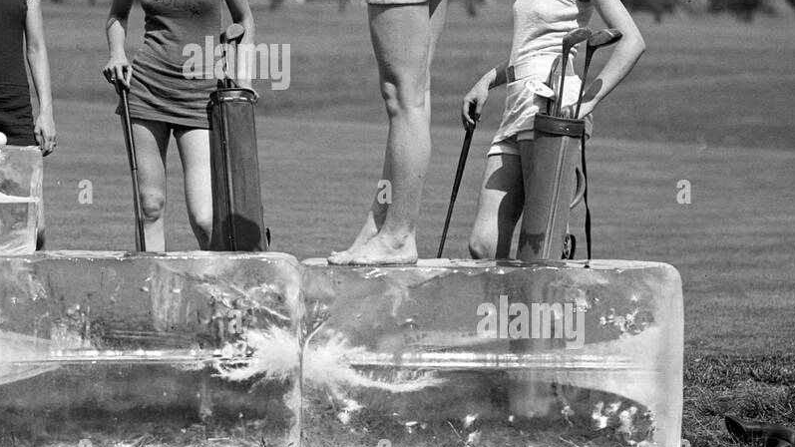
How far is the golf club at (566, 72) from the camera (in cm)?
560.2
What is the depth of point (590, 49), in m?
5.582
